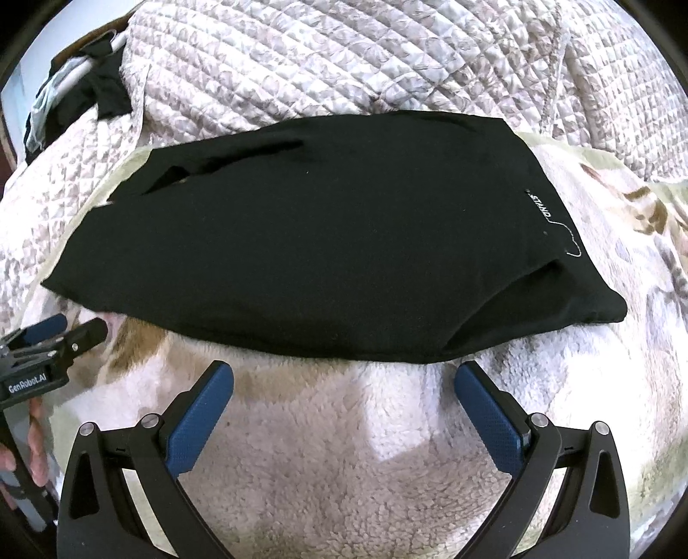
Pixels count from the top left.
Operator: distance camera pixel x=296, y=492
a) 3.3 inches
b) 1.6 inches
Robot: a
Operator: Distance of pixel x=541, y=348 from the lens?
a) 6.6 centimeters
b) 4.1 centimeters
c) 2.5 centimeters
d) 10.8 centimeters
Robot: d
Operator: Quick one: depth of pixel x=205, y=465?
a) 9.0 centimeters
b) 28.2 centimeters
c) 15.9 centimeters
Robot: a
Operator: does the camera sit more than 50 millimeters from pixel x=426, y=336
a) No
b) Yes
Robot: b
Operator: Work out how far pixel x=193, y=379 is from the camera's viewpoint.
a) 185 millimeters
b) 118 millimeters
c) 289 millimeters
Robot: b
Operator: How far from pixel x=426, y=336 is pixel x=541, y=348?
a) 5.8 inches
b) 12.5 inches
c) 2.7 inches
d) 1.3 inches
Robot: c
